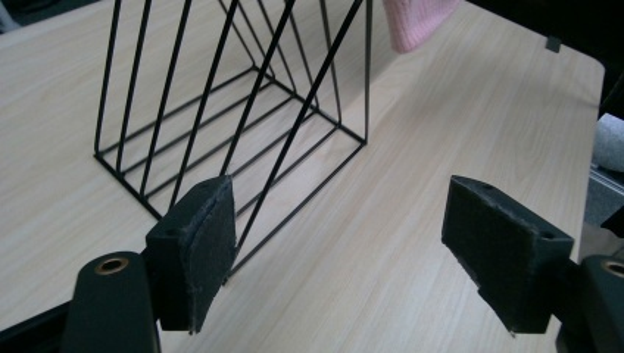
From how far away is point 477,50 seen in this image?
47.6 centimetres

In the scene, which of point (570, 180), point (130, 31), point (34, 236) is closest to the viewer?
point (34, 236)

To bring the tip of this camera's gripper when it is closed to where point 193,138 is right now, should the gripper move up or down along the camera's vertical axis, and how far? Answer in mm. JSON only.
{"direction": "up", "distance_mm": 31}

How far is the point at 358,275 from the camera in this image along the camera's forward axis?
9.79 inches

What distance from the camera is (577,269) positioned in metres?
0.065

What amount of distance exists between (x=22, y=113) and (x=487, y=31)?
0.623 m

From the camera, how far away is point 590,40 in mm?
1275

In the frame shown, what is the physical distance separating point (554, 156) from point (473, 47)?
0.208m

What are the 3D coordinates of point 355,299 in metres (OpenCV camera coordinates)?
(0.034, 0.093, 0.238)

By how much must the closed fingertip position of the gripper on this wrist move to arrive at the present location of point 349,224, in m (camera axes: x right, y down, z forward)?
(0.023, 0.035, 0.161)

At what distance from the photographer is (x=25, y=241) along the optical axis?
0.737 ft

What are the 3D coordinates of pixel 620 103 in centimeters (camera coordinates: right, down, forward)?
(133.3, -31.1, 136.4)

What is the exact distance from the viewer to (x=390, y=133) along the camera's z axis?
346 millimetres

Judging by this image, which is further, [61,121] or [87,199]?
[61,121]

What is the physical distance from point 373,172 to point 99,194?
237 mm

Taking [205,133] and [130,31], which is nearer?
[205,133]

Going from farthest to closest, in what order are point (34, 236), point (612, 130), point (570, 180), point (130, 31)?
point (612, 130) > point (130, 31) > point (570, 180) > point (34, 236)

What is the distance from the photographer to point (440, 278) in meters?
0.258

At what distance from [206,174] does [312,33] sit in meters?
0.265

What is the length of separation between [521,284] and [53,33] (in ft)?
1.556

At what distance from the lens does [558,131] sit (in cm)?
39.3

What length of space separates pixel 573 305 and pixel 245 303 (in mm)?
199

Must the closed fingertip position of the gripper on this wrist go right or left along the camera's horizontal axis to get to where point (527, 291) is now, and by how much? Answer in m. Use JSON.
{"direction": "right", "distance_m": 0.037}

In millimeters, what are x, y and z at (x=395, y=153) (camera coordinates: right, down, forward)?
(87, -23, 329)

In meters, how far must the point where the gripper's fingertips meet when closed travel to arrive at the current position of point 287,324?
0.148

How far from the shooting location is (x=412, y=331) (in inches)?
9.10
